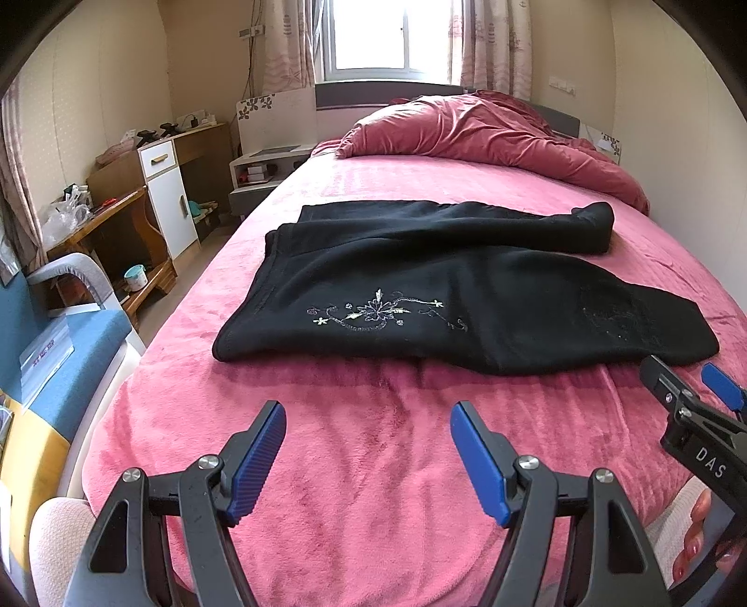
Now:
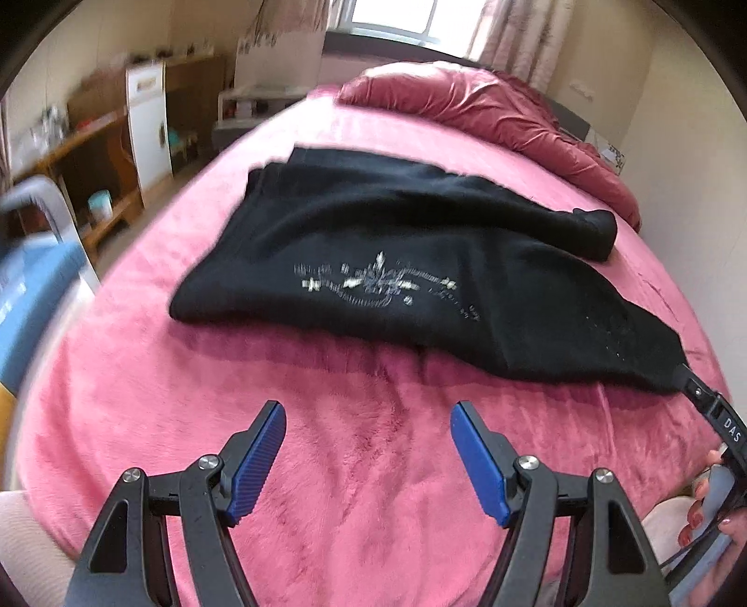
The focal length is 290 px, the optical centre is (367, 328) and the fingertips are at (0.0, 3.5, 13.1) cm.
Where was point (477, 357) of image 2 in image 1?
[468, 362]
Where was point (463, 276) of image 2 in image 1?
[451, 295]
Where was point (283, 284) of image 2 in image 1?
[299, 324]
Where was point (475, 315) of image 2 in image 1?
[462, 326]
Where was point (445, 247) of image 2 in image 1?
[437, 272]
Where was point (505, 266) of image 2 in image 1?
[493, 279]
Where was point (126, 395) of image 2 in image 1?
[181, 419]
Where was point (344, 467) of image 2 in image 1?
[354, 459]
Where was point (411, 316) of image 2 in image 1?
[403, 335]
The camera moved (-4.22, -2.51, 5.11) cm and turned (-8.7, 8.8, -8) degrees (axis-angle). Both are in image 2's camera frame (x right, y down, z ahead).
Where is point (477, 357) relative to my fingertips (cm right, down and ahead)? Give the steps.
Same point in image 1: (468, 362)
Lens distortion: small
Corrected for the turn = (468, 362) rotated by (8.7, -8.8, 8) degrees = (417, 327)
Shift in x = 417 − 477 = -60 px
Pixels from centre = 417 − 367 = 50 px
Depth = (focal length × move right − pixels from centre × move ahead) ÷ shift = (290 × (-4.22) − 50 × 5.11) ÷ (-60) = (-1223.8 − 255.5) ÷ (-60) = -1479.3 ÷ (-60) = 24.7 cm
Right of the camera ≈ 9.9 cm
Down from the camera ≈ 2.6 cm
Offset = (right, down, depth) − fingertips = (9.9, 2.6, 24.7) − (0.0, 3.5, 13.1) = (9.9, -0.9, 11.6) cm
Between the fingers? no
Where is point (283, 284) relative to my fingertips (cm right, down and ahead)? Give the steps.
Same point in image 1: (299, 324)
Lens distortion: small
Corrected for the turn = (299, 324) rotated by (8.7, -8.8, 8) degrees = (253, 265)
Shift in x = 253 − 283 = -30 px
Pixels from centre = 253 − 367 = -114 px
Depth = (focal length × move right − pixels from centre × move ahead) ÷ shift = (290 × (-4.22) − (-114) × 5.11) ÷ (-30) = (-1223.8 − (-582.54)) ÷ (-30) = -641.26 ÷ (-30) = 21.4 cm
Right of the camera ≈ -6.5 cm
Down from the camera ≈ -3.3 cm
Offset = (right, down, depth) − fingertips = (-6.5, -3.3, 21.4) − (0.0, 3.5, 13.1) = (-6.5, -6.8, 8.3) cm
Between the fingers? no
